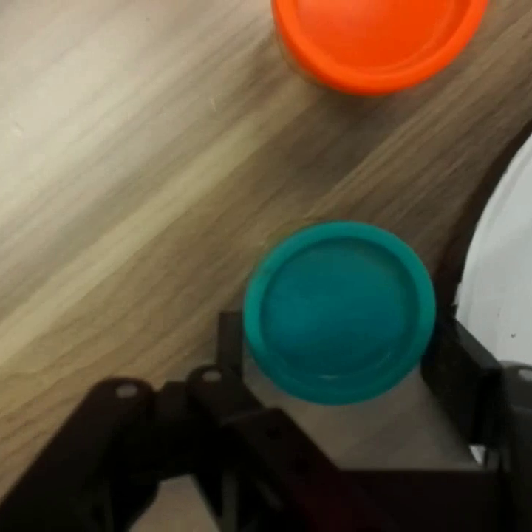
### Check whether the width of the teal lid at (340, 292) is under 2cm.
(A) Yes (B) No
B

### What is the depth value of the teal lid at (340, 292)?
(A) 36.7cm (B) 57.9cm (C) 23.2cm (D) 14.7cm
D

